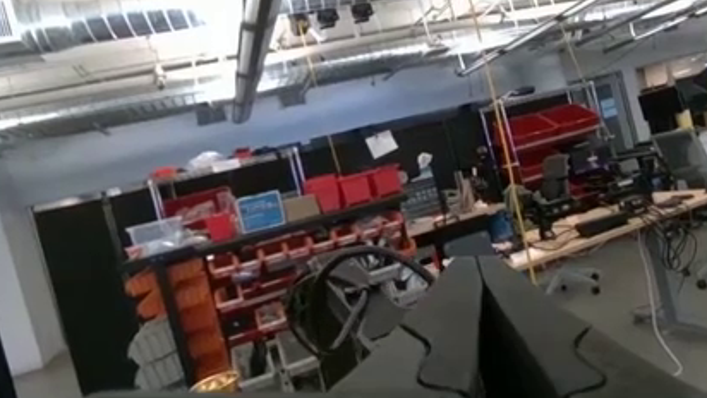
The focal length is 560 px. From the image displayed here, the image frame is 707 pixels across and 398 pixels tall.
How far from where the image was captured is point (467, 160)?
481.2 cm

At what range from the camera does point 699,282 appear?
3.426 metres

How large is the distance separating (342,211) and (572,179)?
1994mm

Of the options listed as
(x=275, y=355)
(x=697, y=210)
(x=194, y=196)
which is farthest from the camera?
(x=194, y=196)

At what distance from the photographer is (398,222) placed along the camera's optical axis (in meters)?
2.384

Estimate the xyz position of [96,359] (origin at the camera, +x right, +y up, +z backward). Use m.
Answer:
(-1.741, -1.098, -4.044)

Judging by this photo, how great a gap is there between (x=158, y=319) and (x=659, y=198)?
2596 millimetres

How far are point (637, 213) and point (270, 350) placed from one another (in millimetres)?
1816

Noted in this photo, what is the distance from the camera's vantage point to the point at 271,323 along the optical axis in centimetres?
232.8

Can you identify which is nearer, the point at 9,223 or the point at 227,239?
the point at 227,239

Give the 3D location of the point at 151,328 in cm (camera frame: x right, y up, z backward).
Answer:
(-92.7, -60.1, -271.8)

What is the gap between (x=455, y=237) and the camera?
240.5 centimetres

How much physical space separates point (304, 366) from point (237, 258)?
537mm

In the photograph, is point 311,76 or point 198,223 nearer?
point 198,223

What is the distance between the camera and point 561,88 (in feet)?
15.842

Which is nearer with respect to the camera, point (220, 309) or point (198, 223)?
point (220, 309)

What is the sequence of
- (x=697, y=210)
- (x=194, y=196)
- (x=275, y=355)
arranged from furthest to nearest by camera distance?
(x=194, y=196) > (x=697, y=210) > (x=275, y=355)

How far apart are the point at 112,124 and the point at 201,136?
69.6 centimetres

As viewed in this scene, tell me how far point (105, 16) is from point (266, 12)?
1.354m

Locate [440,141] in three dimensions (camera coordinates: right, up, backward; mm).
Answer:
(770, 507, -4826)

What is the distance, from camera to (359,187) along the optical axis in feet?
7.745

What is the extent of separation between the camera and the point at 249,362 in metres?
2.329

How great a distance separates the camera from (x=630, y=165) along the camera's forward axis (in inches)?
125.78
